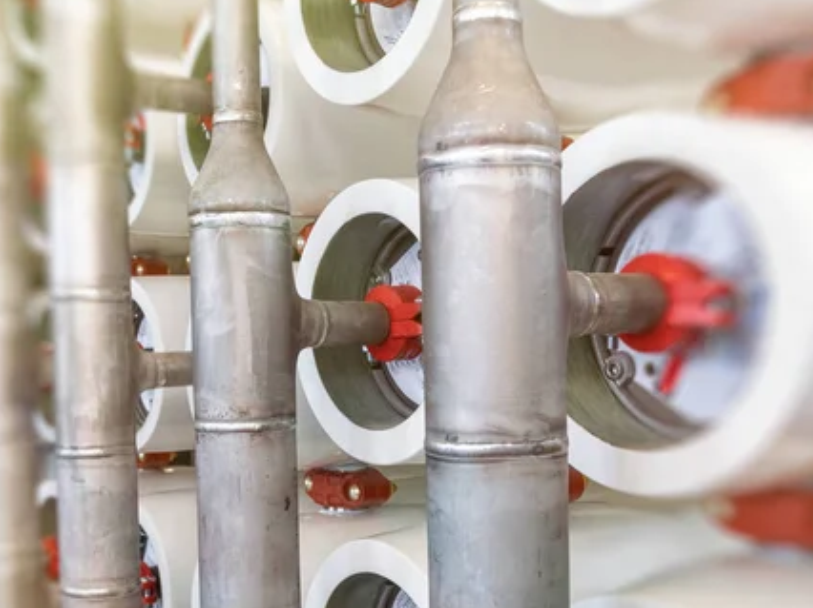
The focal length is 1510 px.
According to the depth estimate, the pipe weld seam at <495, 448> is 100.8cm from the camera.
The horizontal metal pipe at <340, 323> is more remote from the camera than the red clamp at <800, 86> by 33.4cm.
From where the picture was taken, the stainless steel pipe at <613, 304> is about 103.0cm away.
